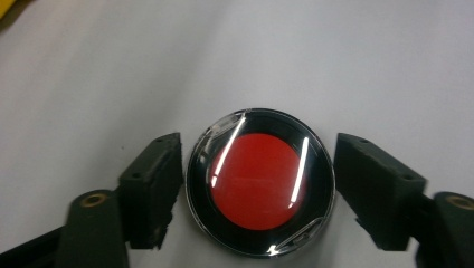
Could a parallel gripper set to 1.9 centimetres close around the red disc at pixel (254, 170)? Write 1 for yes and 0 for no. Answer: 0
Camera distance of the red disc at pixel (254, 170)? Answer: Approximately 10 centimetres
